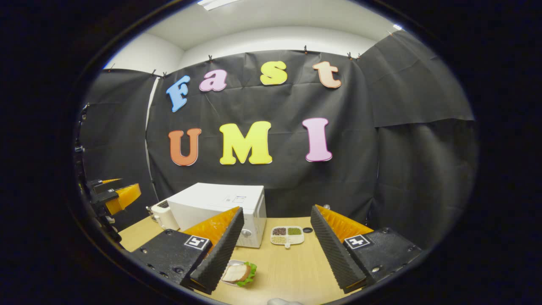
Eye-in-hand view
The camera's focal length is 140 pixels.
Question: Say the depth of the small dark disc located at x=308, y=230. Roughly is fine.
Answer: Approximately 23 inches

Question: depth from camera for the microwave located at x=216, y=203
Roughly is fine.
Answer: Approximately 19 inches

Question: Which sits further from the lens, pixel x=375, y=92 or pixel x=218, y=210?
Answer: Pixel x=375, y=92

